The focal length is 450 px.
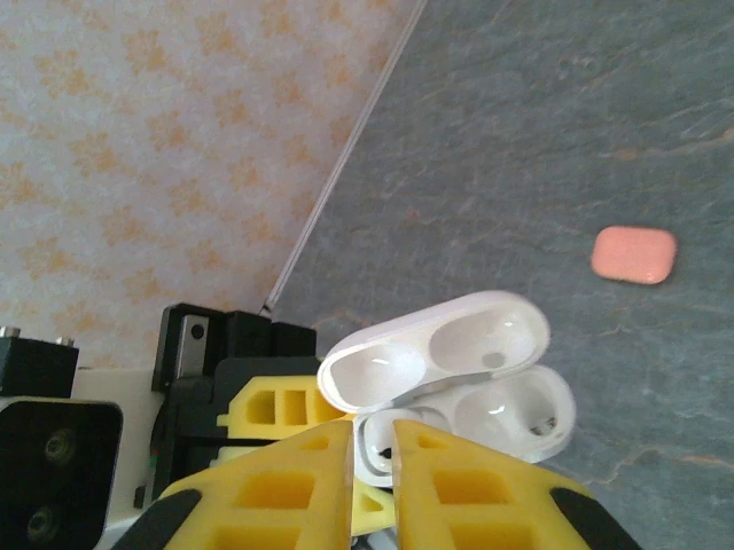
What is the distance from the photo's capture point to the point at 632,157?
0.406 meters

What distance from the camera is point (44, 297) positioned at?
0.570 metres

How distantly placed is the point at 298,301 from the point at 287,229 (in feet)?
0.539

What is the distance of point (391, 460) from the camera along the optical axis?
11.4cm

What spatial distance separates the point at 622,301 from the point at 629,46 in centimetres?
26.1

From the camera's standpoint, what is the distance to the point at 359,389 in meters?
0.120

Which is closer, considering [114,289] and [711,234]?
[711,234]

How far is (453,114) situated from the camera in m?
0.567

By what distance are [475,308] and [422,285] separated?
16.17 inches

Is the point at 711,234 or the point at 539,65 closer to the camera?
the point at 711,234

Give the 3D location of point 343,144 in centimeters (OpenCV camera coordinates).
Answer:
(-4.9, -21.9, 77.6)

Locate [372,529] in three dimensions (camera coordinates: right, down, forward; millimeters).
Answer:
(0, 71, 122)

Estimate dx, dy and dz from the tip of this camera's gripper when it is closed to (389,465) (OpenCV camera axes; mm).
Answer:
(4, 14, 21)

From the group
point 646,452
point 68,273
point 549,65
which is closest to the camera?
point 646,452

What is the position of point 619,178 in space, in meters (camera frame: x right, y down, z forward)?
(0.228, -0.085, 0.408)

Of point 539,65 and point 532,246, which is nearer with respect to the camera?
point 532,246

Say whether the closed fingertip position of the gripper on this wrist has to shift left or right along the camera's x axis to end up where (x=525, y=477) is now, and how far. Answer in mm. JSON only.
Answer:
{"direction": "right", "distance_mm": 23}

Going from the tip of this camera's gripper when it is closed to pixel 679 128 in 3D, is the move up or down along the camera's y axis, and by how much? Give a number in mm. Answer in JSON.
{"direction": "up", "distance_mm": 159}

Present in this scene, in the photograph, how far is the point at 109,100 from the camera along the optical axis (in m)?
0.544

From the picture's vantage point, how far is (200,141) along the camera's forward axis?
0.628 meters

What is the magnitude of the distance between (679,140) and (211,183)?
0.573m

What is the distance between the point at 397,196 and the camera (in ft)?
1.926

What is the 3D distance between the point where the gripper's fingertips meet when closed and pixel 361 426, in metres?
0.028

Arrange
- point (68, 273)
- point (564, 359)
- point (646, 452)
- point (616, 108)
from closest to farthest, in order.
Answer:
point (646, 452) → point (564, 359) → point (616, 108) → point (68, 273)

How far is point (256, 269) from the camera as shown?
75.3 cm

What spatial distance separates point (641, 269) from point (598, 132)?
15.5cm

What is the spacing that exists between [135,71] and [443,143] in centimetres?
39.3
